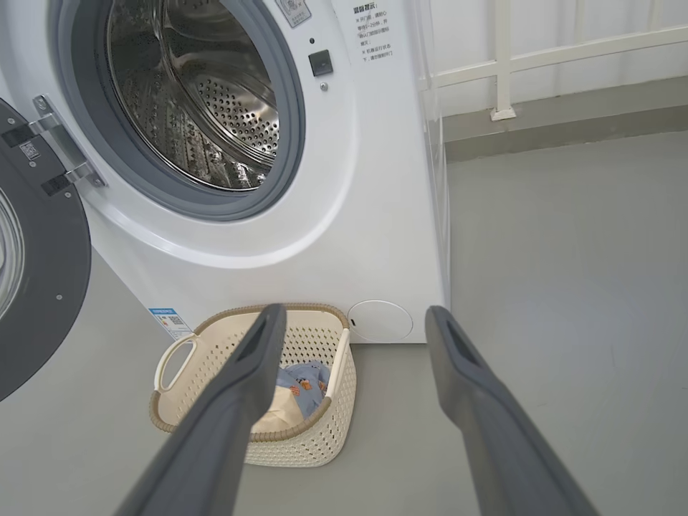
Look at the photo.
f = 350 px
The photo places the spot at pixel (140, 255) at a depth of 0.585m.
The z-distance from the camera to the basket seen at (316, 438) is 0.413m.
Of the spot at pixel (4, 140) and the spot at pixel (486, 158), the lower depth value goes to the spot at pixel (4, 140).
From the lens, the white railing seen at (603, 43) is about 0.905m away.
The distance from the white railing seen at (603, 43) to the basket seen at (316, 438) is 1.174m.
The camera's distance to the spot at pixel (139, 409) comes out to 0.651m.
